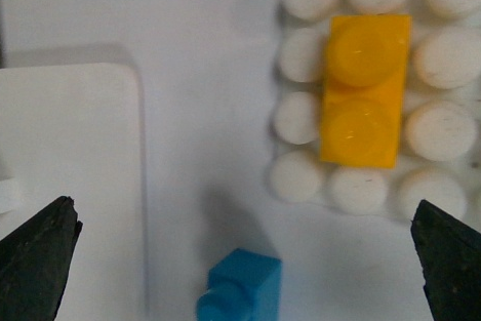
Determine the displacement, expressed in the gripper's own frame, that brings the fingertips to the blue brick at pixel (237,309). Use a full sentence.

The TCP reaches the blue brick at pixel (237,309) after a tool-frame translation of 0.011 metres to the right, 0.129 metres down and 0.070 metres forward.

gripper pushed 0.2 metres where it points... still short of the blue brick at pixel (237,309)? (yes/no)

No

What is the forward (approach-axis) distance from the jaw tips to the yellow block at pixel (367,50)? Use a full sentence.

The yellow block at pixel (367,50) lies ahead of the gripper tips, along the gripper axis, by 0.109 metres.

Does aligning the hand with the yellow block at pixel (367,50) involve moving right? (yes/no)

Yes

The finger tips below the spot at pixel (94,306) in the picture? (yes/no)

No.

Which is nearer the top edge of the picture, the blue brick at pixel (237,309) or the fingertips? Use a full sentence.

The fingertips are closer to the top edge than the blue brick at pixel (237,309).

